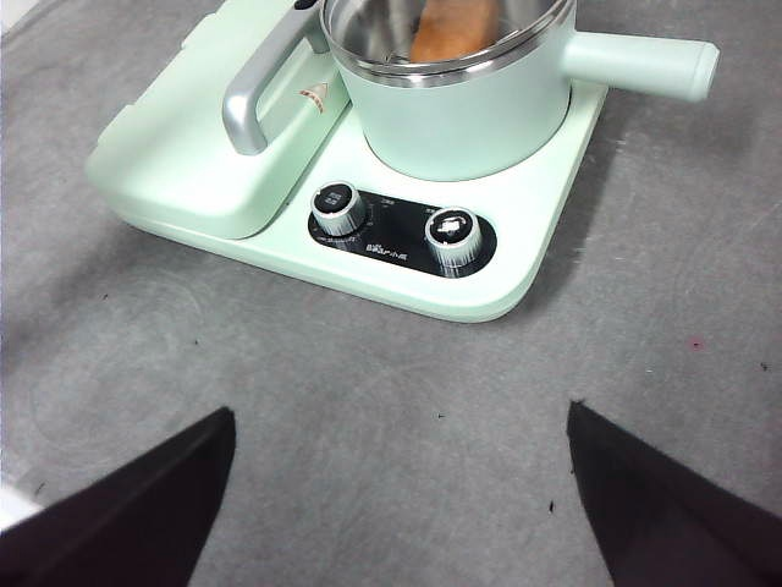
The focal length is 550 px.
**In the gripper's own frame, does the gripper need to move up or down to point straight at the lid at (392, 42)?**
The gripper should go up.

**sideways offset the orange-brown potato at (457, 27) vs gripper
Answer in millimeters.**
About 34 mm right, I think.

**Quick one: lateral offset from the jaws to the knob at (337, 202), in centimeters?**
Best guess: 4.2 cm left.

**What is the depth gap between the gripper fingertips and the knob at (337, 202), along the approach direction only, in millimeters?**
Roughly 256 mm ahead of the tips.

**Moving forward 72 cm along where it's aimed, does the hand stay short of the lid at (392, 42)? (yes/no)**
no

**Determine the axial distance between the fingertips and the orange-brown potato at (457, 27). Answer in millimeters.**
That'd be 266 mm.

